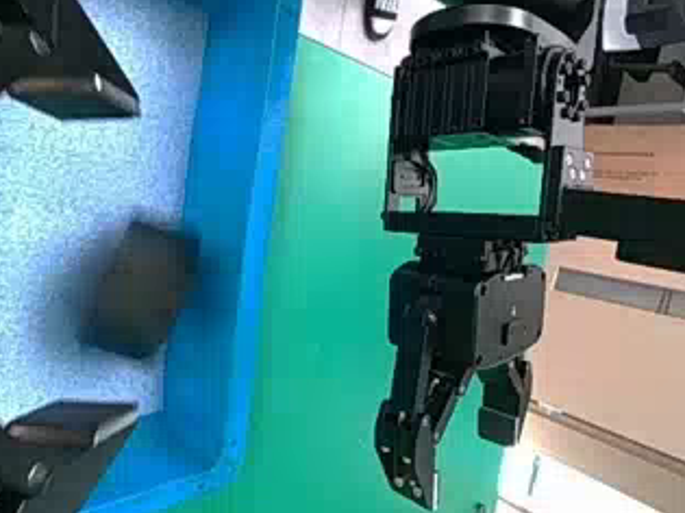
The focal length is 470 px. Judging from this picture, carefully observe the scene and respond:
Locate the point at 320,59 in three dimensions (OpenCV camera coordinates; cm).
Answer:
(-2.1, -19.4, 46.4)

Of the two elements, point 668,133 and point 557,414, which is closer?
point 668,133

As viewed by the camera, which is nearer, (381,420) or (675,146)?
(381,420)

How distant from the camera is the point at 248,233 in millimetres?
334

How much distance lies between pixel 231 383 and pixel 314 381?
208 mm

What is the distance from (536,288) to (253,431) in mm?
345

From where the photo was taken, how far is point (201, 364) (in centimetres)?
36.6

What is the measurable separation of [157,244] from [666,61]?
2.814m

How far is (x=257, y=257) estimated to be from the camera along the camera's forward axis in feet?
1.121

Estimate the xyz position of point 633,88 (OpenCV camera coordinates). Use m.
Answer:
(1.530, -0.886, 2.419)

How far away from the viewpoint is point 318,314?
1.716 ft

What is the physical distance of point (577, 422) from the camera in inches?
85.85

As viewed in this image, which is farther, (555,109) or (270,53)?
(270,53)

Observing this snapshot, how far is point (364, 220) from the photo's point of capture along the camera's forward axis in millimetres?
548

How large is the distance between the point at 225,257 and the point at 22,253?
131 millimetres

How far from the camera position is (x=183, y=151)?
381 mm

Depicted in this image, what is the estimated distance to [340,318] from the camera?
0.548m

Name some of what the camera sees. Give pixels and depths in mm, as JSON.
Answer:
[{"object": "bin", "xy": [259, 214], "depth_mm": 336}, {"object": "nut", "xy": [144, 290], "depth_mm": 315}]
